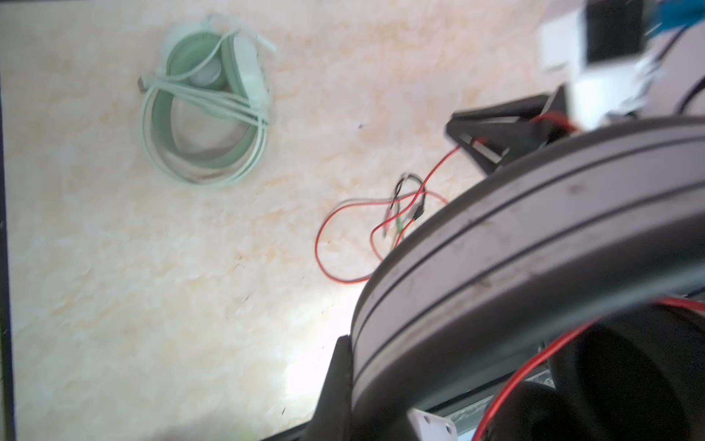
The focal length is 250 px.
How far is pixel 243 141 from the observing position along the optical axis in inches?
14.35

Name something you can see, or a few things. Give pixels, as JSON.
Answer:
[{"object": "orange-red cord", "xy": [317, 243]}]

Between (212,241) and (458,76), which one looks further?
(458,76)

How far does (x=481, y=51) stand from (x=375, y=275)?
2.045ft

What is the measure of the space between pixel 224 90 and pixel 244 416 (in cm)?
47.5

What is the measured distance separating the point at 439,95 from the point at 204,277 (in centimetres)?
51.7

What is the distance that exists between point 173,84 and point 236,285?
28.3cm

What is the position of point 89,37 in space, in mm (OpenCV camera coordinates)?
(-442, -265, 406)

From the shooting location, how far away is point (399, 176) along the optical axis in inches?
17.76

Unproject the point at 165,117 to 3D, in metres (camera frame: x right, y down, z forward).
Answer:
(-0.291, -0.132, 0.376)

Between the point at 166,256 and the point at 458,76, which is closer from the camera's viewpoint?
the point at 166,256

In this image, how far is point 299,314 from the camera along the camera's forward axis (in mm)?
384

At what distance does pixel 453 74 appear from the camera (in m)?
0.51

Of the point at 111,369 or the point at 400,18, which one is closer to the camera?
the point at 111,369

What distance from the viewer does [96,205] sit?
1.198 feet

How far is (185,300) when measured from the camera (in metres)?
0.36

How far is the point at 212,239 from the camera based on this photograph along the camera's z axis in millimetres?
383

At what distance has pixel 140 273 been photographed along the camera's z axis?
1.180 feet
